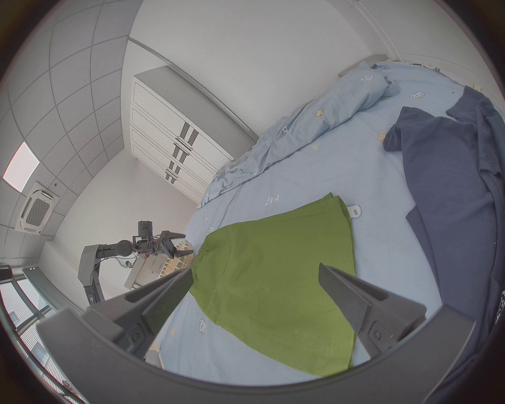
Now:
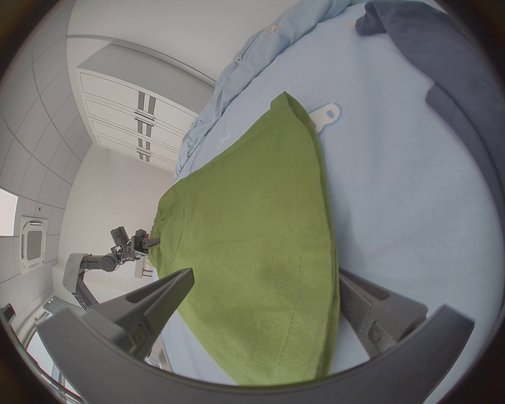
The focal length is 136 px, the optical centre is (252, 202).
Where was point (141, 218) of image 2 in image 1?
hidden
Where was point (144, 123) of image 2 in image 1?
[181, 150]
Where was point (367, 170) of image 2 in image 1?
[368, 247]
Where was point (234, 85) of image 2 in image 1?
[279, 151]
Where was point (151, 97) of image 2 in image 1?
[194, 130]
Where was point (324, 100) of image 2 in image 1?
[353, 201]
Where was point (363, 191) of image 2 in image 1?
[365, 256]
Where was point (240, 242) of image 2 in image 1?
[300, 277]
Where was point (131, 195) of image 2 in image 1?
[146, 209]
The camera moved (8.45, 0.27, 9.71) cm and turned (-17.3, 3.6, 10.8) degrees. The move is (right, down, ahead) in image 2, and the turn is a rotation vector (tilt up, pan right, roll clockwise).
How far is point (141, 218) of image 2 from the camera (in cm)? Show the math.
In image 1: hidden, so can't triangulate
Depth by eye ~ 278.5 cm
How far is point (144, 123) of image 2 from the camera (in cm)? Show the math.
In image 1: (181, 150)
Lens distortion: too large to triangulate
Depth by eye ~ 115.9 cm
